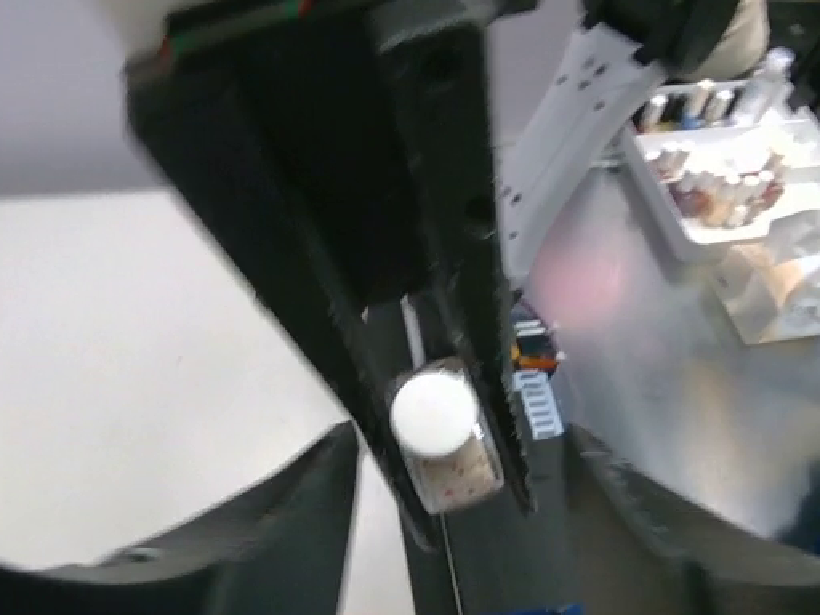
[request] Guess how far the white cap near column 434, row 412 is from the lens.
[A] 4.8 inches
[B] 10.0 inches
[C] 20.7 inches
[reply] [A]
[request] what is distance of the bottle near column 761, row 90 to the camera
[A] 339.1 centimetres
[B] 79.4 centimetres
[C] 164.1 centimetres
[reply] [B]
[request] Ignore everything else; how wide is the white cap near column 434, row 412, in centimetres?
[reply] 1.7 centimetres
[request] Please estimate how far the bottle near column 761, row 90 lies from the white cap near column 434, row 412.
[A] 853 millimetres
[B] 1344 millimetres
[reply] [A]
